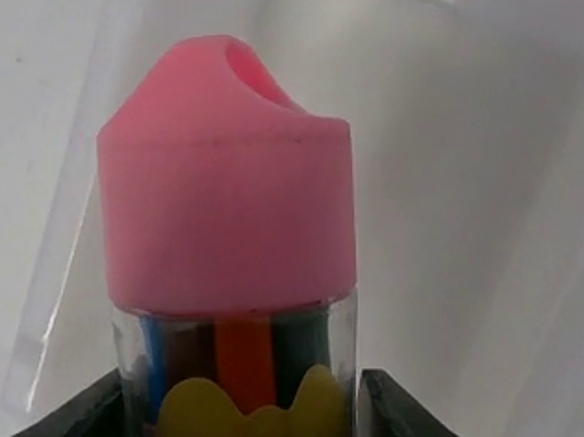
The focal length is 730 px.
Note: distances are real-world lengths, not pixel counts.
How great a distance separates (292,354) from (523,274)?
0.13 metres

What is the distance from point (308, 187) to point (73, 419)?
5.2cm

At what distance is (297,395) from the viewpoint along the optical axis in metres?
0.11

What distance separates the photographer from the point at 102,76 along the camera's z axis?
0.25 metres

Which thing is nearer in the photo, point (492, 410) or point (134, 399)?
point (134, 399)

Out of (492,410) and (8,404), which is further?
(8,404)

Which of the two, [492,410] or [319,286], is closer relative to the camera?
[319,286]

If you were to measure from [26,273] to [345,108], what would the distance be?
126mm

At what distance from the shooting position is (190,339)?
111 mm

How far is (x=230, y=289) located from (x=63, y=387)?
0.17 meters

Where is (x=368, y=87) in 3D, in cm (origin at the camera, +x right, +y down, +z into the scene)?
(2.3, -3.9, 22.8)

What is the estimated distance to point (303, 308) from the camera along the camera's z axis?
0.11 m

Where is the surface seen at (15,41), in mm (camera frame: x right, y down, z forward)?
(-94, -60, 252)

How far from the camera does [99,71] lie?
9.71 inches

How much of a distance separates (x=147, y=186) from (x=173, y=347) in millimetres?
25

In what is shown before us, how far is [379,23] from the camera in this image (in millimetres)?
225

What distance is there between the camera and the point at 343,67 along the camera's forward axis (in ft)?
0.75

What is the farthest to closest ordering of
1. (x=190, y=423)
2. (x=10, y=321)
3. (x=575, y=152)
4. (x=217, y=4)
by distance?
(x=10, y=321), (x=217, y=4), (x=575, y=152), (x=190, y=423)

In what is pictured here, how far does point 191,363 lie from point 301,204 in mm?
30

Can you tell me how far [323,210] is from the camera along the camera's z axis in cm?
11.8

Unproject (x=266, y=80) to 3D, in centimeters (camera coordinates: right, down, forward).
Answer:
(-0.4, -2.3, 12.4)

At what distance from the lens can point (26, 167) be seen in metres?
0.25

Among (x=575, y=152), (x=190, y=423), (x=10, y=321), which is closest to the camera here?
(x=190, y=423)
